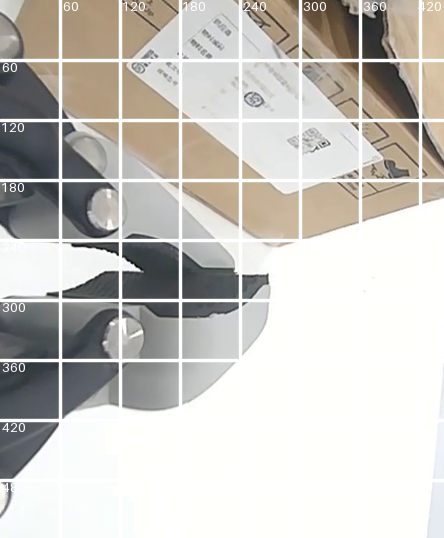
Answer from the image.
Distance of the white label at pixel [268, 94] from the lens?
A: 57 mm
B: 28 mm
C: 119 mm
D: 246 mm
D
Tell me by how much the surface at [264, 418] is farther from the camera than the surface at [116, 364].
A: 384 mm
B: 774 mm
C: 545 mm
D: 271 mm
D
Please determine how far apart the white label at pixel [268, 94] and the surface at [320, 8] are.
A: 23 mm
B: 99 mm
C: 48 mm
C
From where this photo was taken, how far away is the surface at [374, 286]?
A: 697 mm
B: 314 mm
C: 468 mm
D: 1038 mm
C
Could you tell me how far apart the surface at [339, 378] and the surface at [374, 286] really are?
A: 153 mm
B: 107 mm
B
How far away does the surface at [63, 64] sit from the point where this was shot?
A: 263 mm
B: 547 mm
A
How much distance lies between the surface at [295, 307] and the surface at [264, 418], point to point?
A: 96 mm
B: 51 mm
A
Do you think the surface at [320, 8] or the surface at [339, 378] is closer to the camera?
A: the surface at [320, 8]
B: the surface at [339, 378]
A
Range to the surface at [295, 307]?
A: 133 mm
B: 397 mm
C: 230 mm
B
